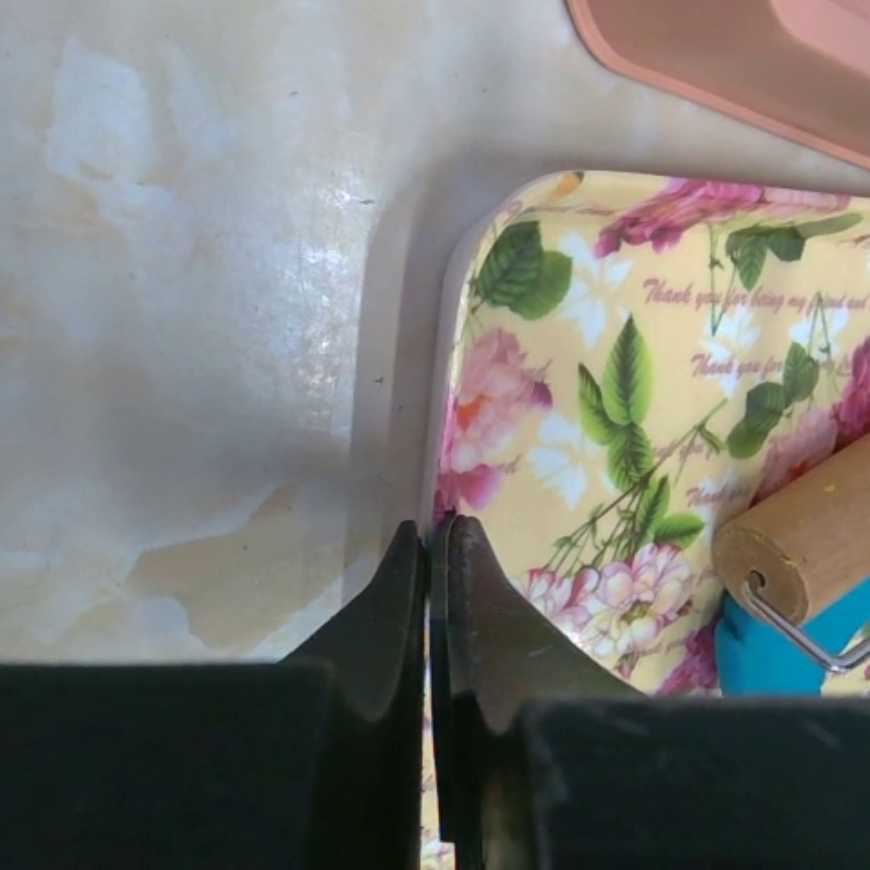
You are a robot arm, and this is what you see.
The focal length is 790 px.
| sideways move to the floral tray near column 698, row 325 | right by 5.9 cm |
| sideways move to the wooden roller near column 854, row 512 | right by 10.7 cm |
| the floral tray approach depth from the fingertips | 5.5 cm |
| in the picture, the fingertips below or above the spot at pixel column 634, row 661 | above |
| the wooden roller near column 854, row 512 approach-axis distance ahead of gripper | 3.4 cm |
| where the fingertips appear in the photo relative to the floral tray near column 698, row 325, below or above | below |
